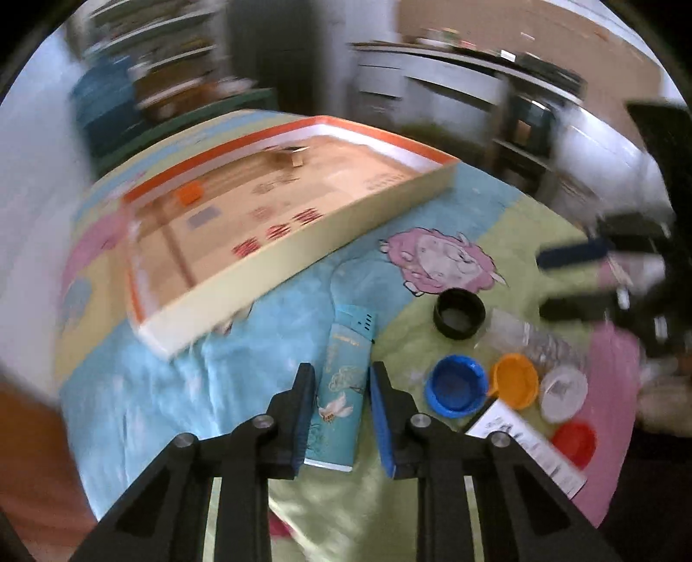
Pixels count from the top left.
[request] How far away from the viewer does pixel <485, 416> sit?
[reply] approx. 98 mm
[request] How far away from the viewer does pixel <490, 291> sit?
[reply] approx. 158 mm
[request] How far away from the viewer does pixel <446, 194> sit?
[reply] approx. 232 mm
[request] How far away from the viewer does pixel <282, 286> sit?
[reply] approx. 159 mm
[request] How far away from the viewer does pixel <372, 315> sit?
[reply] approx. 143 mm
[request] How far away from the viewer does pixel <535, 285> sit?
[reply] approx. 161 mm
